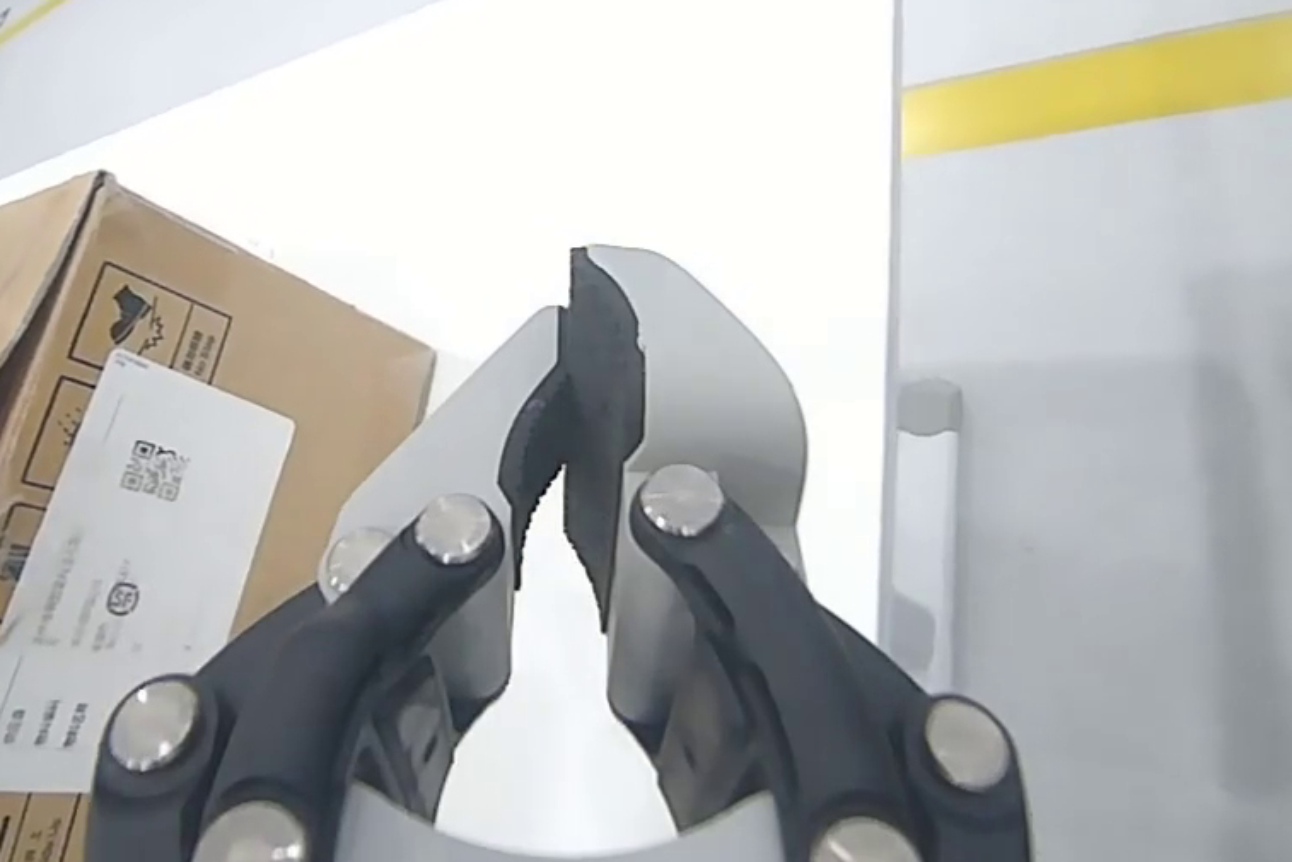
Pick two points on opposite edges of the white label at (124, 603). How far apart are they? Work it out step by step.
True size ≈ 13.3 cm
Edge pixels: (53, 793), (206, 385)
Size in the image = sqrt((206 - 53)^2 + (793 - 385)^2) = 436 px
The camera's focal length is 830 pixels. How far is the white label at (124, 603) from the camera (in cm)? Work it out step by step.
Depth = focal length * true size / size in the image = 830 * 13.3 / 436 = 25.3 cm
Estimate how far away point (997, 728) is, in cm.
6.9
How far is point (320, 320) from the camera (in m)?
0.33
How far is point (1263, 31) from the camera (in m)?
0.79
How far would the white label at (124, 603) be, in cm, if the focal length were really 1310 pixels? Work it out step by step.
Depth = focal length * true size / size in the image = 1310 * 13.3 / 436 = 40.0 cm
